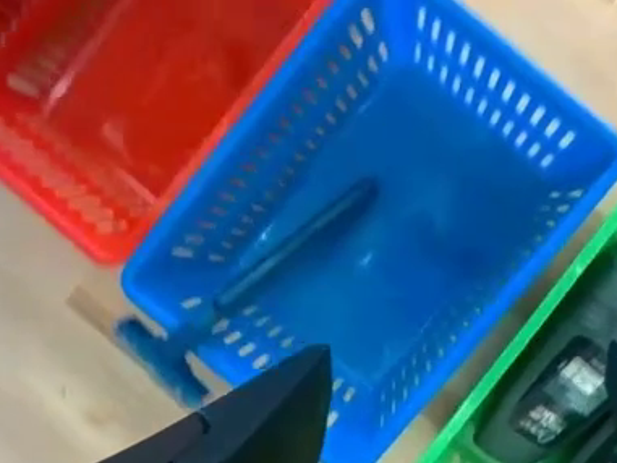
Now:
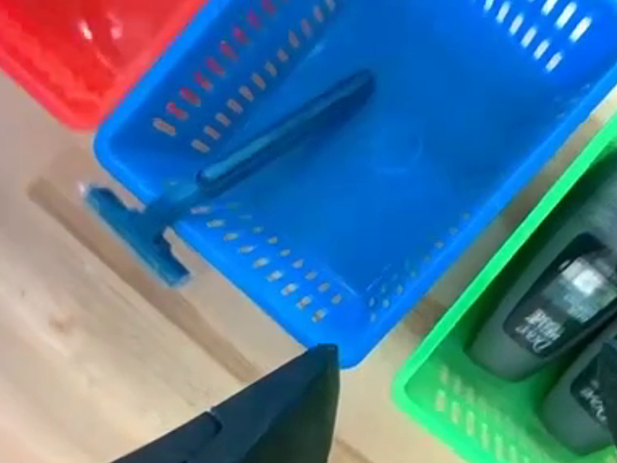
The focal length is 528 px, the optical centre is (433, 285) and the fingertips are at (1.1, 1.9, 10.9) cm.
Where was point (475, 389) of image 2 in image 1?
out of view
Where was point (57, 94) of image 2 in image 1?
[88, 232]
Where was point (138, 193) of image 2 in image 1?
[162, 321]
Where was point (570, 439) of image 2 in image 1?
out of view
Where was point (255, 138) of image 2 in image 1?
[267, 257]
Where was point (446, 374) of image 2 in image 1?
out of view
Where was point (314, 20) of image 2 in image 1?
[317, 135]
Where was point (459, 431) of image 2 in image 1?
out of view
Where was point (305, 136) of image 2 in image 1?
[314, 245]
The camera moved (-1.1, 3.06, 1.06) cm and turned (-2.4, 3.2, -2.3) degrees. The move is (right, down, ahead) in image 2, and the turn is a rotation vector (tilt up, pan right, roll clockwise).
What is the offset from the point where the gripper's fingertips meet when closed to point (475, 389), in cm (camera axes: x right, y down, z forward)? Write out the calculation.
Same point in image 1: out of view, so can't triangulate
Depth ~ 23.0 cm
Right of the camera = (x - centre x) * depth / focal length = (475 - 433) * 23.0 / 528 = 1.8 cm
Down from the camera = (y - centre y) * depth / focal length = (389 - 285) * 23.0 / 528 = 4.5 cm
Offset = (right, down, depth) - fingertips = (1.8, 4.5, 23.0) - (1.1, 1.9, 10.9) = (0.7, 2.6, 12.1) cm
Would the fingertips close on that exact spot? no
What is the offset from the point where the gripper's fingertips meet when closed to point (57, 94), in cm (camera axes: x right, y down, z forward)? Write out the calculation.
Same point in image 1: (88, 232)
Lens distortion: small
Corrected for the turn = (88, 232) rotated by (2.4, -3.2, 2.3) degrees = (45, 192)
Shift in y = 192 - 94 = 98 px
Pixels from centre = 192 - 285 = -93 px
Depth = (focal length * move down - pixels from centre * move ahead) / shift = (528 * 3.06 - (-93) * 1.06) / 98 = (1615.68 - (-98.58)) / 98 = 1714.26 / 98 = 17.5 cm
Right of the camera ~ -12.6 cm
Down from the camera ~ -6.5 cm
Offset = (right, down, depth) - fingertips = (-12.6, -6.5, 17.5) - (1.1, 1.9, 10.9) = (-13.7, -8.4, 6.6) cm
Would the fingertips close on that exact spot? no
